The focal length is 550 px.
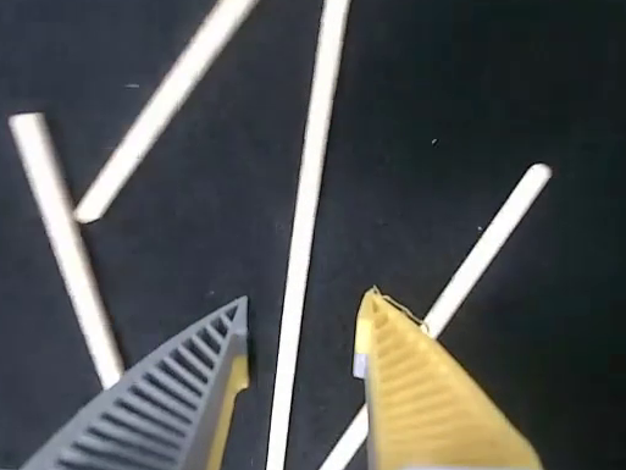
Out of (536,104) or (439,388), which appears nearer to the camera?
(439,388)

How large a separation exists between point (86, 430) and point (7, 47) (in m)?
0.126

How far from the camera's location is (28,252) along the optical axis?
17.3 centimetres

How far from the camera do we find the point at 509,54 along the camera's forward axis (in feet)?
0.512

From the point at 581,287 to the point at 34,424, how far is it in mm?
182

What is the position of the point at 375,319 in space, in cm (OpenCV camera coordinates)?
(1.4, 2.0, 13.0)

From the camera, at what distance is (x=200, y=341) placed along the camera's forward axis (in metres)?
0.114

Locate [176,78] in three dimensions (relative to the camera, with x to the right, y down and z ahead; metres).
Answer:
(-0.040, -0.046, 0.161)

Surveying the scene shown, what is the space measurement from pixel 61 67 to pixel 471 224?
130 mm

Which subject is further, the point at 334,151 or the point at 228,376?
the point at 334,151

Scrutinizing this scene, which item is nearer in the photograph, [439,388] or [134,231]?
[439,388]

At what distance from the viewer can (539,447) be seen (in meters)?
0.182

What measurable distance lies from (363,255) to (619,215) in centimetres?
7.3

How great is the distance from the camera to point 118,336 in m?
0.178

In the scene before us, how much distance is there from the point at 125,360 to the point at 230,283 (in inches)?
1.76

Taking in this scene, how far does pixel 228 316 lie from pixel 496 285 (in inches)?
3.43

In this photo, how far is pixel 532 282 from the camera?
6.68 inches

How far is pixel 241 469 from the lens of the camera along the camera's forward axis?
188mm

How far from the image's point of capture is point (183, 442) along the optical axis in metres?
0.088

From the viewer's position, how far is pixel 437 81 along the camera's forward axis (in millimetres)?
158

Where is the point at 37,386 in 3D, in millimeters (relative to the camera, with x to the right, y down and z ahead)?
(-93, 51, 183)
